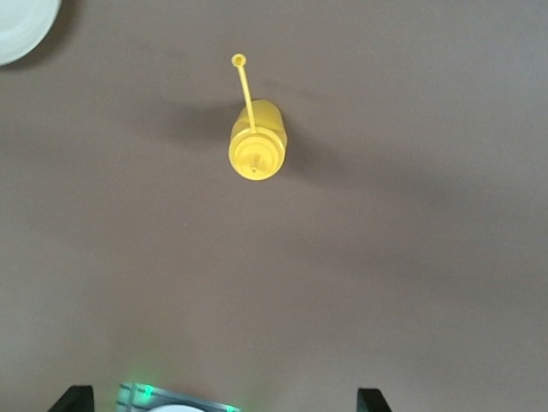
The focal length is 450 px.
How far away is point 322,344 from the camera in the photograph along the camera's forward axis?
0.64 m

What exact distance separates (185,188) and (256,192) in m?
0.09

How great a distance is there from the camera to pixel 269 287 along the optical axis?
0.60 meters

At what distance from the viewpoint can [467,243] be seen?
0.57 meters

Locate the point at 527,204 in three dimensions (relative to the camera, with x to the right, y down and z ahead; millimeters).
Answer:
(309, -1, 555)

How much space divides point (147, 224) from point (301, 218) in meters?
0.20

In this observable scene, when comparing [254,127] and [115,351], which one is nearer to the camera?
[254,127]

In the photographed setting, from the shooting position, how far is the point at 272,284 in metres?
0.60

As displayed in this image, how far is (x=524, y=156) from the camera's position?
0.53m

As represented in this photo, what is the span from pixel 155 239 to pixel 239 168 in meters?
0.24

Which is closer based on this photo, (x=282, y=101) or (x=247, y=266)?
(x=282, y=101)

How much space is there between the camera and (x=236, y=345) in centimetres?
64.3

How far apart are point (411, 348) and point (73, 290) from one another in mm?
489

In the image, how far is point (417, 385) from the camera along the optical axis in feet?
2.21

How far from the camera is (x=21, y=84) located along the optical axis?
0.50 meters

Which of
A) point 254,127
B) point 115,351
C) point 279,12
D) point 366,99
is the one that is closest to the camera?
point 254,127

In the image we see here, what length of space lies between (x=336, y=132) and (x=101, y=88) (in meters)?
0.27

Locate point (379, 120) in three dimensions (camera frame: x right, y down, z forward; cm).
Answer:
(11.8, -9.5, 51.3)

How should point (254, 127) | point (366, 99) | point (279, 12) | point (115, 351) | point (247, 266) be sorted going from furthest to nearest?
point (115, 351)
point (247, 266)
point (366, 99)
point (279, 12)
point (254, 127)

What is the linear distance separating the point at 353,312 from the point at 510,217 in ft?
0.76

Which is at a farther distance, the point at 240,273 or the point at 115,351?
the point at 115,351

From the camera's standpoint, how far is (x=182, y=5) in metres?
0.47

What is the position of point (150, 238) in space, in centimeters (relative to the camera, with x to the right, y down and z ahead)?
(-16.1, 4.2, 57.5)
